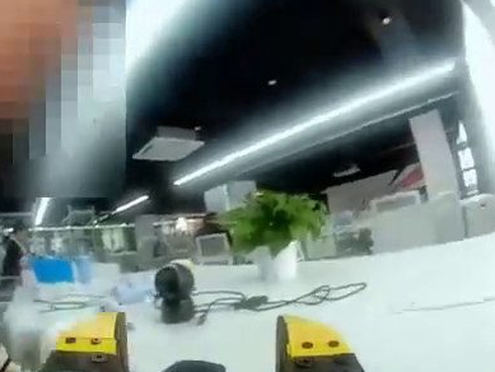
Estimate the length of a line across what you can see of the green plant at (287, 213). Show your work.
Actual size ≈ 32.5 cm
Endpoints: (232, 237), (317, 201)
Size in the image = √((317 − 232)² + (237 − 201)²) = 92 px
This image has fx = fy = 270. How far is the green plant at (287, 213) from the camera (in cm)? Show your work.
Depth = focal length × actual size / size in the image = 270 × 32.5 / 92 = 95.4 cm
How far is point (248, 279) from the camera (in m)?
1.012
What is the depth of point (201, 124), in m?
4.132
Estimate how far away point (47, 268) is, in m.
1.209
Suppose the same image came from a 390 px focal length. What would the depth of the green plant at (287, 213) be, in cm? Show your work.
Depth = focal length × actual size / size in the image = 390 × 32.5 / 92 = 137.8 cm
